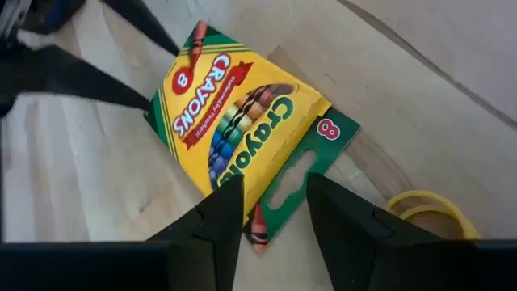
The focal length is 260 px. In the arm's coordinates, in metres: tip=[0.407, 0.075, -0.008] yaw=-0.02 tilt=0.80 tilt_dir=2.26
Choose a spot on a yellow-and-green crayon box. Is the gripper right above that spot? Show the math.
Yellow-and-green crayon box: at (232, 113)
Where the gripper would land: (286, 190)
Gap right in the picture: about -0.021 m
Gap up in the picture: about 0.035 m
Picture right, in the arm's axes = (cos(yaw), sin(yaw)) = (cos(-0.02), sin(-0.02)) = (1.000, -0.020)
Picture up, in the arm's axes = (-sin(yaw), cos(yaw)) = (0.020, 1.000)
Move = gap right * picture right + gap up * picture up = -0.021 * (1.000, -0.020) + 0.035 * (0.020, 1.000) = (-0.020, 0.035) m
Target = tip + move = (0.407, 0.075) + (-0.020, 0.035) = (0.387, 0.110) m
Distance to move = sqrt((-0.020)^2 + 0.035^2) = 0.040 m
Lined up (within 0.02 m)? 0.040 >= 0.02, so no
